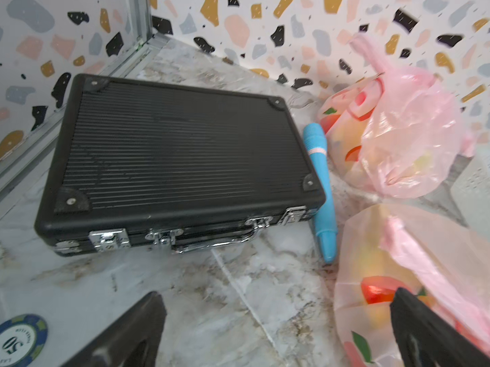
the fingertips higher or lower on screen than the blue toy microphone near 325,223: lower
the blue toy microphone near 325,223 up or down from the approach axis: down
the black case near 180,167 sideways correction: 0.107 metres to the left
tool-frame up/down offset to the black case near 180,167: 0.022 metres down
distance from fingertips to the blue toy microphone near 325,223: 0.234 metres
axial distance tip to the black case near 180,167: 0.166 metres
